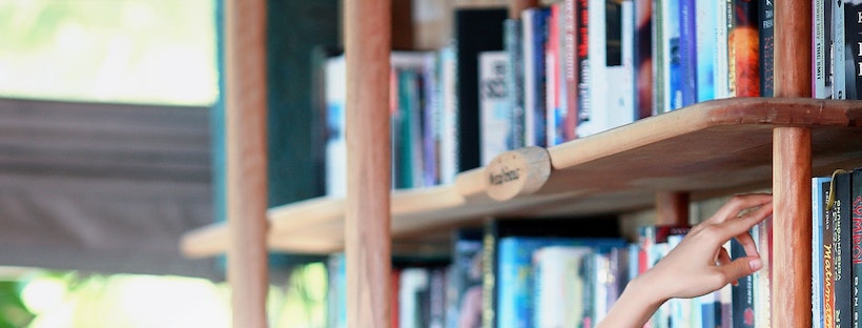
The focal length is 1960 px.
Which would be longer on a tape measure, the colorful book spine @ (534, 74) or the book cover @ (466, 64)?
the book cover
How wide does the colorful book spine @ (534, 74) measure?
about 0.03 meters
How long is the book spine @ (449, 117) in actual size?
about 0.21 meters
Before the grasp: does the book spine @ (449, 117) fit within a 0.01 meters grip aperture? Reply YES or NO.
NO
